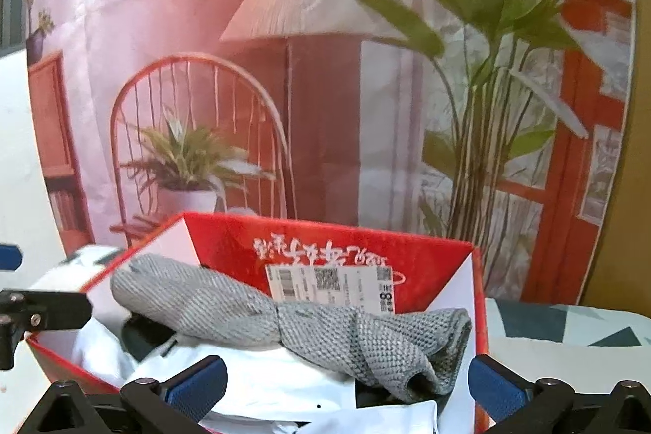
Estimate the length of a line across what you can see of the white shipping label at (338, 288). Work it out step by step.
True span ≈ 13.2 cm
Edges: (269, 288), (393, 289)
Apparent span = sqrt((393 - 269)^2 + (289 - 288)^2) = 124 px
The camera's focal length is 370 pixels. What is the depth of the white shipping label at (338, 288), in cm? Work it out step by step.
Depth = focal length * true span / apparent span = 370 * 13.2 / 124 = 39.4 cm
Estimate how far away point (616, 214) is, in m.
0.462
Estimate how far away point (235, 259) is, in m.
0.391
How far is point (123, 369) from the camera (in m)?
0.233
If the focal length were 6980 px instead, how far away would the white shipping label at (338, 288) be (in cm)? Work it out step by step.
Depth = focal length * true span / apparent span = 6980 * 13.2 / 124 = 743.0 cm
